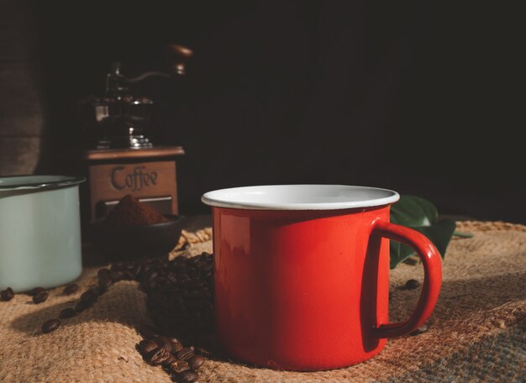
[request] is the white rim of mug @ [297, 206] behind the wooden coffee grinder depth-wise
Yes or no?
[reply] No.
[request] From the camera's point of view, is the mug handle @ [428, 276] or the spot at [499, 175] farther away?
[reply] The spot at [499, 175].
[request] Assess if the spot at [117, 173] is at a larger distance from the camera than the red enamel mug @ [309, 274]. Yes or no?
[reply] Yes.
[request] What distance separates the spot at [393, 166] from the camera?
[reply] About 0.978 m.
[request] depth from camera for the spot at [507, 79]
[reply] About 0.939 m.
